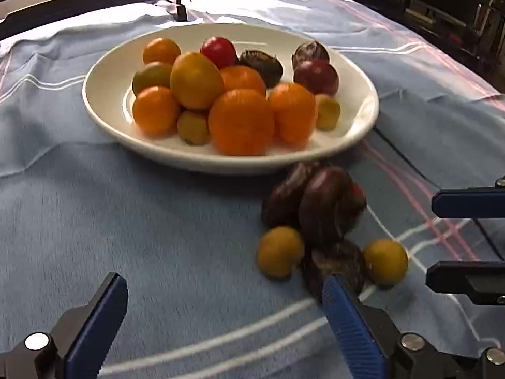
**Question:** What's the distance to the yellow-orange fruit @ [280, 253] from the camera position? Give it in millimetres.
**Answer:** 156 millimetres

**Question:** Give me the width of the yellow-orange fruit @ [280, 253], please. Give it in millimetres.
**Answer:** 24 millimetres

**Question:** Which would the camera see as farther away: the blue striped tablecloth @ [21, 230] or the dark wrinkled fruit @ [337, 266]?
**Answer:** the blue striped tablecloth

